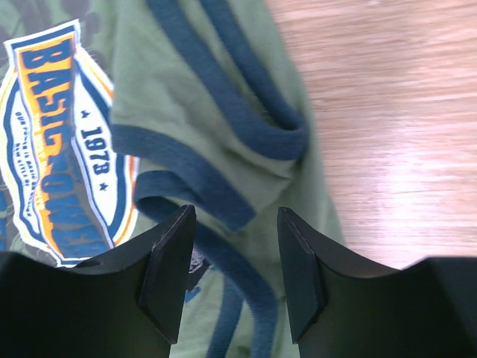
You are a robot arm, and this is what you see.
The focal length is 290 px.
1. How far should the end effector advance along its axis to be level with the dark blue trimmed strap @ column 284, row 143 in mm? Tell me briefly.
42 mm from the fingertips.
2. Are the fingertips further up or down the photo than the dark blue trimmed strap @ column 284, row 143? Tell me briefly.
The fingertips are further down in the photo.
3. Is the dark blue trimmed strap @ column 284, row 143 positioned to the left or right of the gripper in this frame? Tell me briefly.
Easy: right.
